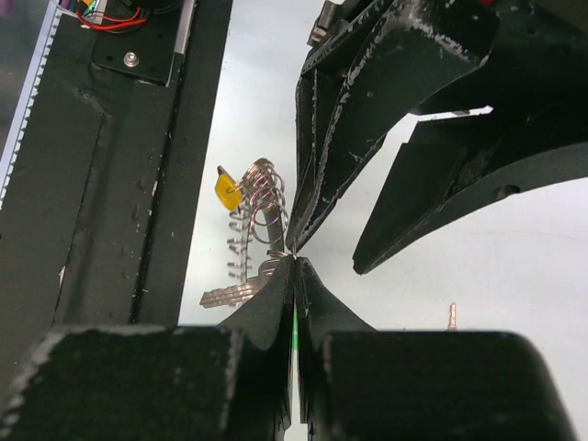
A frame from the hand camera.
Q: Of the point at x=329, y=160 and the point at x=238, y=145, which is a longer way from the camera?
A: the point at x=238, y=145
Q: Guess how far the point at x=420, y=295 is from the lens. Answer in cm.
A: ~42.5 centimeters
Q: How far does the camera sit from the point at x=399, y=322? Answer in cm.
A: ~41.0 centimeters
Q: Tell me how far into the scene the point at x=60, y=222 sits, measured from the camera. Answer in cm.
A: ~31.7 centimeters
Q: The point at x=559, y=263 or the point at x=500, y=49, which one's closer?
A: the point at x=500, y=49
Q: what's the real distance the point at x=559, y=263 to the point at x=500, y=49
Answer in cm.
A: ~54.0 centimeters
Q: Say how far the point at x=60, y=222 is from the point at x=238, y=145. Answer in cm.
A: ~18.3 centimeters
